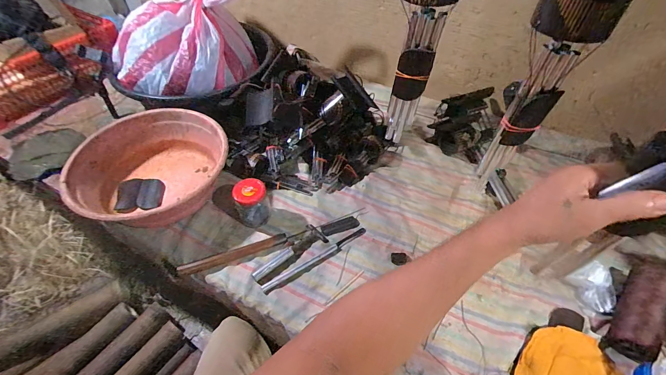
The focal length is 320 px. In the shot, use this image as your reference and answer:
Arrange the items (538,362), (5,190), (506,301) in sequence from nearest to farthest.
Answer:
(538,362)
(506,301)
(5,190)

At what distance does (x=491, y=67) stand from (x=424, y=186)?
1.186 feet

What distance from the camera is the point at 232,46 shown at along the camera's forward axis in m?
0.87

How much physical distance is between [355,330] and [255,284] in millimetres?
346

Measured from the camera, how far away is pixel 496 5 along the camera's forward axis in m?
0.74

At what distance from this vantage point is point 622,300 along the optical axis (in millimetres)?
561

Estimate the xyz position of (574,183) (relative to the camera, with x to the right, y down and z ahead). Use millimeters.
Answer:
(234, -4, 313)

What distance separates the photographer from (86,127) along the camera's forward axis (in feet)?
3.35

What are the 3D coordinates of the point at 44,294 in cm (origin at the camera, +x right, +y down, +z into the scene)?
(-83.3, 30.9, 93.2)

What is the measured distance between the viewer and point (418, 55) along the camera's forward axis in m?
0.48

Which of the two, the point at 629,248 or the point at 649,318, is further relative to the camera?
the point at 629,248

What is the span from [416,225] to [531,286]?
24.0cm

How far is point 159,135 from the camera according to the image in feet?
2.69

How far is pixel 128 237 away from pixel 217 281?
2.069 ft

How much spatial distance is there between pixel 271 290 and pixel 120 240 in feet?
2.37

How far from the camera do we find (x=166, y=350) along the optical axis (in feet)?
3.10

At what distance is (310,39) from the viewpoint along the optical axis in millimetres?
1019

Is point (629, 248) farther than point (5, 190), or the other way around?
point (5, 190)

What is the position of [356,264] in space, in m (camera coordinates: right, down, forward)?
(0.048, 0.155, 0.650)

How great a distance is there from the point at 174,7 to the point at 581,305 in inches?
43.97

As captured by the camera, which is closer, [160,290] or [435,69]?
[435,69]

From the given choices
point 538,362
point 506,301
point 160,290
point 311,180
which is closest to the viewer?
point 538,362

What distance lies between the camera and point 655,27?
64.0cm
